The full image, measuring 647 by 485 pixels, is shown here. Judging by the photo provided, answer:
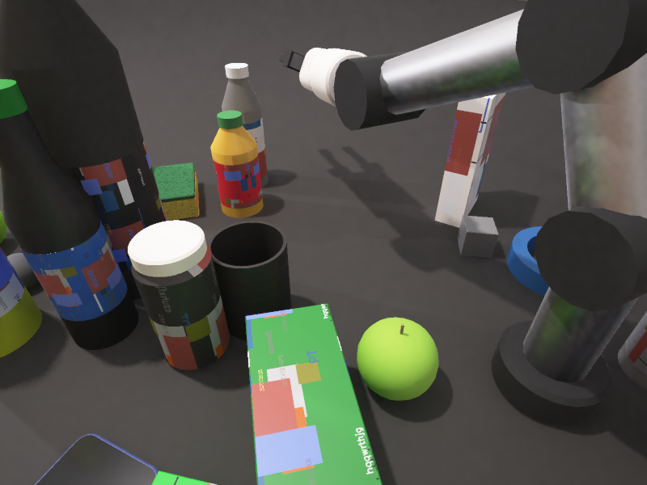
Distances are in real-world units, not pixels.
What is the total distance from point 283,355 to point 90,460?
160 millimetres

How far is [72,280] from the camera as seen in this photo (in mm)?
324

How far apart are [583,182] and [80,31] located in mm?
363

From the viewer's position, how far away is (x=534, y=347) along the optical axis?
312mm

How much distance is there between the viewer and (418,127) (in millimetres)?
818

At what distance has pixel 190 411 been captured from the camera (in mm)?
325

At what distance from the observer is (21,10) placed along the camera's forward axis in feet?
0.913

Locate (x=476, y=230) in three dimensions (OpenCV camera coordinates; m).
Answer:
(0.178, -0.014, 0.464)

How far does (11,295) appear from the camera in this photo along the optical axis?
36.0 cm

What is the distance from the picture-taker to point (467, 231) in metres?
0.463

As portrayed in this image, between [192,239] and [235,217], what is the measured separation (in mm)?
254

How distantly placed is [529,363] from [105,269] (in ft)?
1.183

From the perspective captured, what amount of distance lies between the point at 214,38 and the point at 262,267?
153.6 cm

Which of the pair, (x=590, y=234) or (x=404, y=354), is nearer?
(x=590, y=234)

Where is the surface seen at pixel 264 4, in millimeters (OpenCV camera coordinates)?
(-359, -1439, 2409)

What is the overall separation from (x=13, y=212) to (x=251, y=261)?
196mm

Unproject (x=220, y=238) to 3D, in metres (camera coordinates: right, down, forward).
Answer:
(-0.096, -0.003, 0.370)

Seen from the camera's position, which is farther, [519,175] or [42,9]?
[519,175]

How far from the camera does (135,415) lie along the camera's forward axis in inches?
12.68

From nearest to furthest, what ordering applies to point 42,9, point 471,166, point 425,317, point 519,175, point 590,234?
point 590,234
point 42,9
point 425,317
point 471,166
point 519,175

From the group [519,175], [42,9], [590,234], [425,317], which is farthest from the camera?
[519,175]

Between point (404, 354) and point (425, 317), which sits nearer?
point (404, 354)

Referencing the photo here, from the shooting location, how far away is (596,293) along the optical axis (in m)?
0.241
